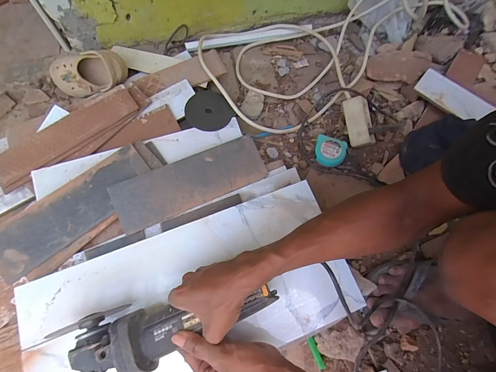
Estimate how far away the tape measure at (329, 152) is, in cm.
57.9
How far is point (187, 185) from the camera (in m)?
0.50
